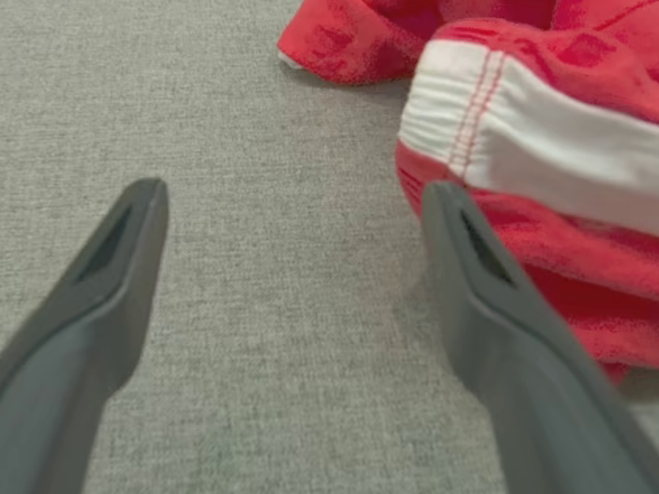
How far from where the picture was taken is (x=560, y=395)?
73 millimetres

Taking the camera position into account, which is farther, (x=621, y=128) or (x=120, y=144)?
(x=120, y=144)

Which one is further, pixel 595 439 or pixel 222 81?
pixel 222 81

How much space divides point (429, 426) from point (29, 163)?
143 mm

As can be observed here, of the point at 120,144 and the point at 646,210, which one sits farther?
the point at 120,144

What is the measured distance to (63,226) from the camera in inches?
7.09

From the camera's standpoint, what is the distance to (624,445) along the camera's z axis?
0.068 m

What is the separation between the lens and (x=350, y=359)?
165 mm

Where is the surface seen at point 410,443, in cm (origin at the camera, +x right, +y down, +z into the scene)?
(1.8, 4.5, 15.4)

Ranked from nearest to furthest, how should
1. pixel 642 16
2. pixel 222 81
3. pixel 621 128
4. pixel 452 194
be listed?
pixel 452 194 < pixel 621 128 < pixel 642 16 < pixel 222 81

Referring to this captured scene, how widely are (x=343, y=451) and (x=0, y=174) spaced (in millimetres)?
133

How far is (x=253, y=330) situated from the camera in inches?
6.55

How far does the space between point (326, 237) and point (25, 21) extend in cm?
17.2

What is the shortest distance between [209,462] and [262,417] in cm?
1.6

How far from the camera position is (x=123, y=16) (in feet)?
0.844

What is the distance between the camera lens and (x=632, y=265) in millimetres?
139

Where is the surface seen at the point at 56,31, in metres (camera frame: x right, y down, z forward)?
(-0.113, -0.089, 0.247)

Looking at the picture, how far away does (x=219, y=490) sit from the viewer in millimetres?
143

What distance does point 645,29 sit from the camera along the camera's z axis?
0.481 feet

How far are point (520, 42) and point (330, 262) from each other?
0.081 meters

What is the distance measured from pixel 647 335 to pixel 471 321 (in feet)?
0.301

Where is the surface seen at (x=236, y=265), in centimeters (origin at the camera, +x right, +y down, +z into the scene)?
(-2.6, 0.5, 17.8)

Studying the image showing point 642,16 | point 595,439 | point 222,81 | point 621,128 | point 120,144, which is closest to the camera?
point 595,439
